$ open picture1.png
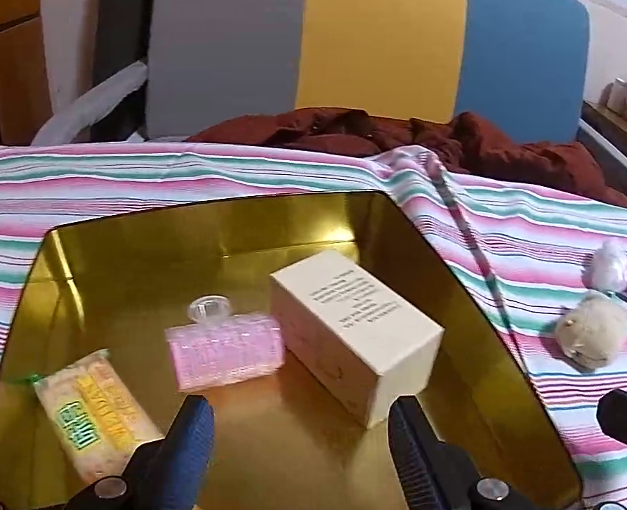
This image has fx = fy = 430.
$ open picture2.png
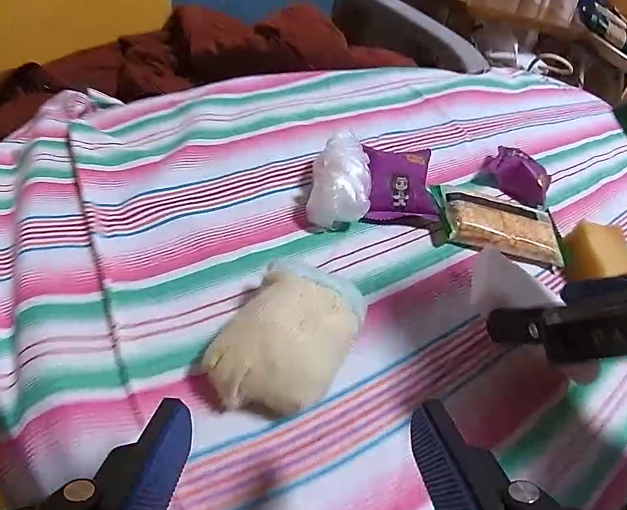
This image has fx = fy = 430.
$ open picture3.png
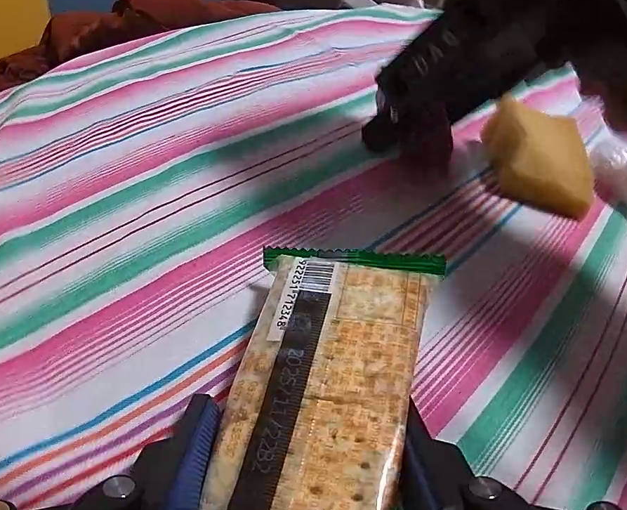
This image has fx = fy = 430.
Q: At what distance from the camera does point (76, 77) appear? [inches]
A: 11.1 inches
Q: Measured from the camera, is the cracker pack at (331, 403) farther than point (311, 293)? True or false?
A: False
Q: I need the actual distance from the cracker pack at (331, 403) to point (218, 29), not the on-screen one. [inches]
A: 14.3 inches
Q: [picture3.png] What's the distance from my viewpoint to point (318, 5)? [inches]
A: 24.2 inches
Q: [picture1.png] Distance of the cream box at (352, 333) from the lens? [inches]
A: 8.7 inches
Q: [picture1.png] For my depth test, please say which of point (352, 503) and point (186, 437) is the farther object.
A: Point (352, 503)
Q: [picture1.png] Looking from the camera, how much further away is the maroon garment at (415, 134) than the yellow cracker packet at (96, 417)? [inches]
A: 28.1 inches
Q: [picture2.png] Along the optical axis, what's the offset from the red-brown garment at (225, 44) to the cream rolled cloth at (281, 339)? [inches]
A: -13.1 inches
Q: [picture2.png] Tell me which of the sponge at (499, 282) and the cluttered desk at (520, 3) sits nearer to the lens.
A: The sponge
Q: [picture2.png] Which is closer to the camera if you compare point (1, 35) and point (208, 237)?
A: Point (208, 237)
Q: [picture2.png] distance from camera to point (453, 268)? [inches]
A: 11.0 inches
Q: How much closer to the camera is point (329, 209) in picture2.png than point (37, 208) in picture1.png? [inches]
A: 4.8 inches
